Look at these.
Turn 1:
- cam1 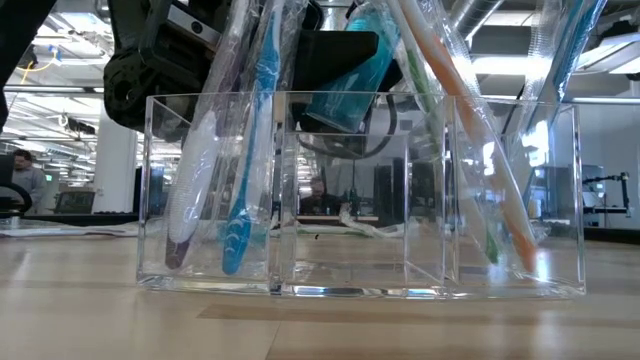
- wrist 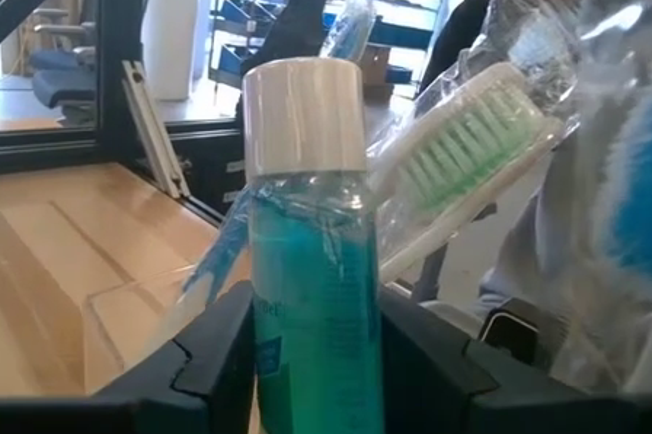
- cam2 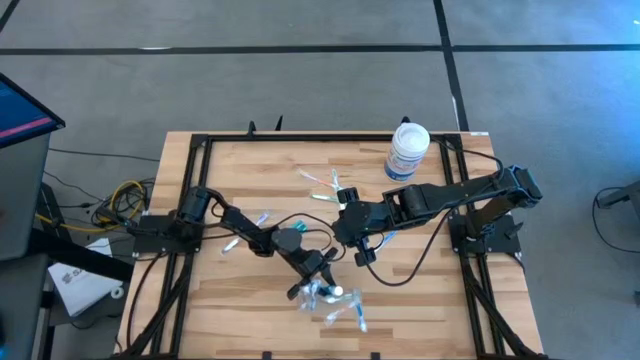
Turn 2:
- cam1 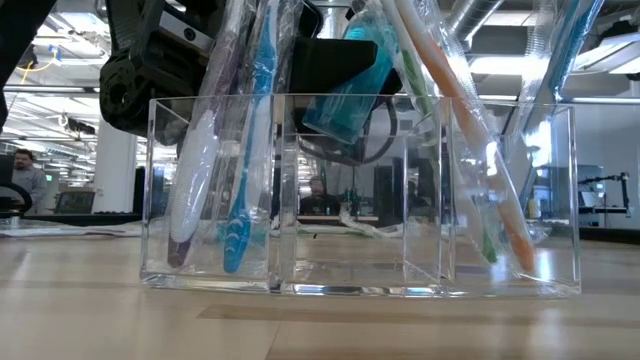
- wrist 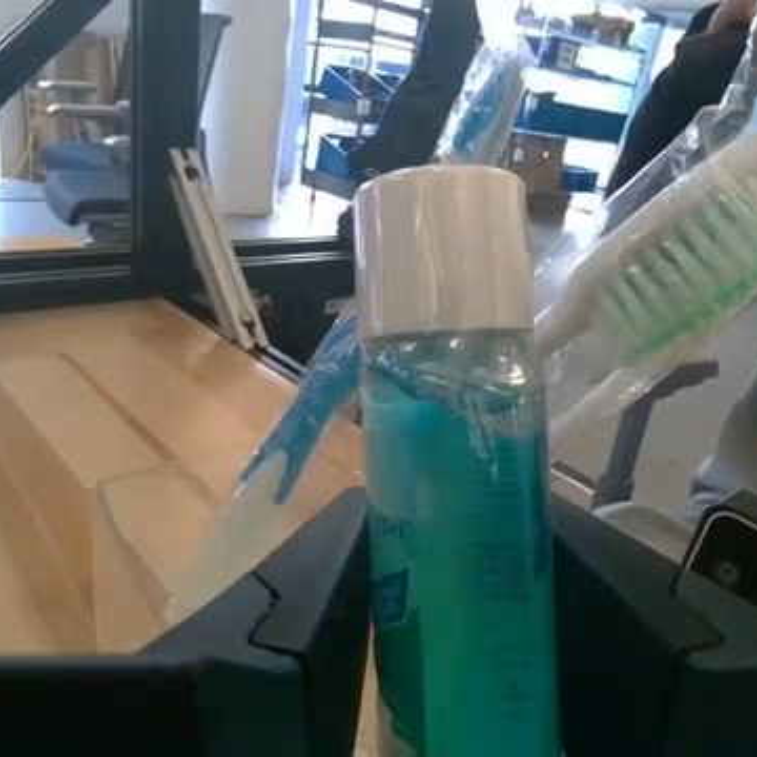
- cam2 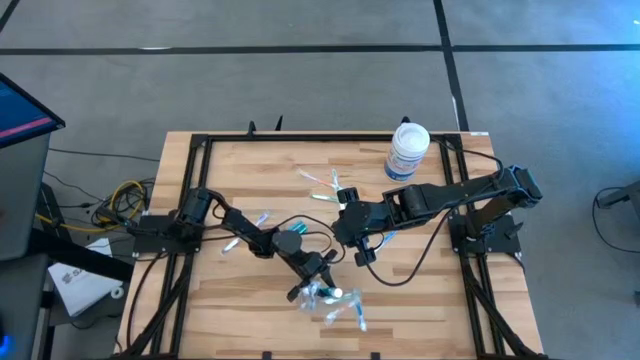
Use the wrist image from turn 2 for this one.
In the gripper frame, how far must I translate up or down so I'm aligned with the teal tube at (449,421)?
Up by 2.3 centimeters.
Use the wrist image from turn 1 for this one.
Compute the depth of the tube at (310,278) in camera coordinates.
8.1 centimeters.
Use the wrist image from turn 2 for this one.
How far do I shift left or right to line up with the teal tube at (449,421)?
Left by 0.3 centimeters.
